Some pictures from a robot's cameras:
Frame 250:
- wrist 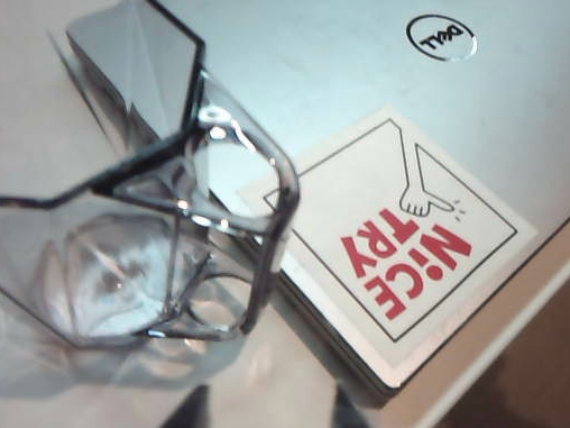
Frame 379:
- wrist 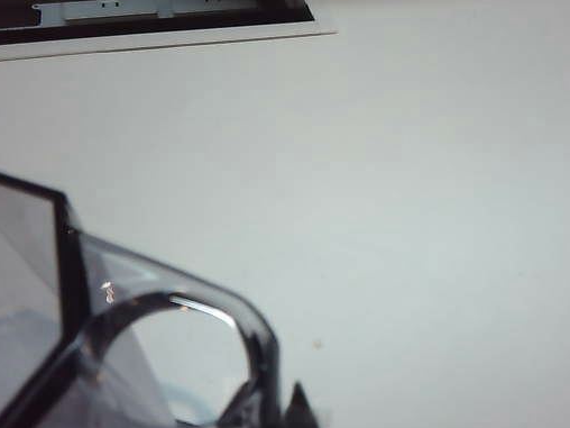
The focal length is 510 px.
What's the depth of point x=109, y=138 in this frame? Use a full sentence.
The distance between the lens and point x=109, y=138 is 10.3 inches.

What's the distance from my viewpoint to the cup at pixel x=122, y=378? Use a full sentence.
From the viewpoint of this photo, the cup at pixel x=122, y=378 is 7.3 inches away.

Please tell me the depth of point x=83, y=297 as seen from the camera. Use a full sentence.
Point x=83, y=297 appears at a camera distance of 8.0 inches.

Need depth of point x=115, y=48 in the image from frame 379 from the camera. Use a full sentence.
As far as I can tell, point x=115, y=48 in the image from frame 379 is 12.2 inches from the camera.

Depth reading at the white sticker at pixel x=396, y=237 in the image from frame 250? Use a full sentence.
The white sticker at pixel x=396, y=237 in the image from frame 250 lies at roughly 8.0 inches from the camera.

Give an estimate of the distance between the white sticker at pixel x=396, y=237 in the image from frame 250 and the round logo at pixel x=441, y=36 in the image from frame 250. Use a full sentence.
The estimated distance from the round logo at pixel x=441, y=36 in the image from frame 250 to the white sticker at pixel x=396, y=237 in the image from frame 250 is 5.5 inches.

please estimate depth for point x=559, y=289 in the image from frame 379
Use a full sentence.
Point x=559, y=289 in the image from frame 379 has a depth from the camera of 8.6 inches.

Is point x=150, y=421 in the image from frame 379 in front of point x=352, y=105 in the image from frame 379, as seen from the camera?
Yes.

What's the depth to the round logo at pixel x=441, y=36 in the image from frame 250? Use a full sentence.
Relative to the camera, the round logo at pixel x=441, y=36 in the image from frame 250 sits at a depth of 10.9 inches.

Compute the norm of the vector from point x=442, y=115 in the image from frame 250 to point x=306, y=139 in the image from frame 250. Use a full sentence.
The estimated distance from point x=306, y=139 in the image from frame 250 to point x=442, y=115 in the image from frame 250 is 2.8 inches.

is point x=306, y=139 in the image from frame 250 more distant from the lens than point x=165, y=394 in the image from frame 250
Yes.

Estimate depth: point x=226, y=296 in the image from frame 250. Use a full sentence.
Point x=226, y=296 in the image from frame 250 lies at roughly 8.1 inches from the camera.

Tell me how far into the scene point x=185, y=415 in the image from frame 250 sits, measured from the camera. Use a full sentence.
The camera sees point x=185, y=415 in the image from frame 250 at a depth of 3.5 inches.

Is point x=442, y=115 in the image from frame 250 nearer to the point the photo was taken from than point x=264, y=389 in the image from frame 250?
No.

